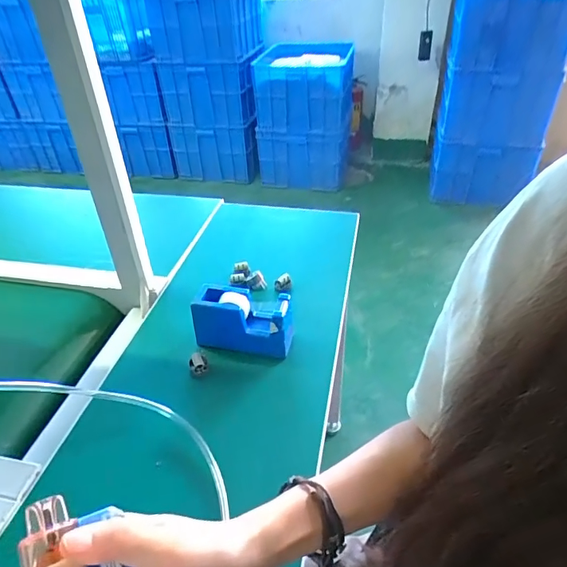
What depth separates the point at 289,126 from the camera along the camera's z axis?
2.156 metres

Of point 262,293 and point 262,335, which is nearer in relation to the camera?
point 262,335

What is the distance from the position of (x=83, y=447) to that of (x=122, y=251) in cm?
30.6

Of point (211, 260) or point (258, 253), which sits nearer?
point (211, 260)

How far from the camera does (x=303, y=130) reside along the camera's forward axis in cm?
221.2

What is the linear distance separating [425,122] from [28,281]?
215.3 cm

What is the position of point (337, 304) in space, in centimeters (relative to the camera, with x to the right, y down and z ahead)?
(12.3, 4.8, 102.0)

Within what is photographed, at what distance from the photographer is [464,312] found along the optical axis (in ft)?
0.978

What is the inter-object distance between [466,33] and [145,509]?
6.324 feet

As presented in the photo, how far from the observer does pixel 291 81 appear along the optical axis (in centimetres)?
178.9

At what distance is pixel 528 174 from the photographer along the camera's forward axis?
6.701ft

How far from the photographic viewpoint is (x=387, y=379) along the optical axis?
4.742 ft

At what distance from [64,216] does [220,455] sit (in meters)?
0.827

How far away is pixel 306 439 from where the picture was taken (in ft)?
1.977

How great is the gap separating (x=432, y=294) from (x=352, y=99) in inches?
47.36

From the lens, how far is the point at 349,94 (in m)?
2.297

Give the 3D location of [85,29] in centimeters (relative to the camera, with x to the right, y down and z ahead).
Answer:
(-21.3, -27.3, 47.9)

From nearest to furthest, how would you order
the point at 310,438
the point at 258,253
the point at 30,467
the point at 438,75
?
the point at 30,467 < the point at 310,438 < the point at 258,253 < the point at 438,75

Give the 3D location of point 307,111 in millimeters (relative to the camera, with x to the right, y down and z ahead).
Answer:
(111, -783, 2032)

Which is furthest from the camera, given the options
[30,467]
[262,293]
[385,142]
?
[385,142]

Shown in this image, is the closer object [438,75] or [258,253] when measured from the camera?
[258,253]

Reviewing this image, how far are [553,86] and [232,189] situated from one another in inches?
59.24

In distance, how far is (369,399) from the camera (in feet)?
4.553
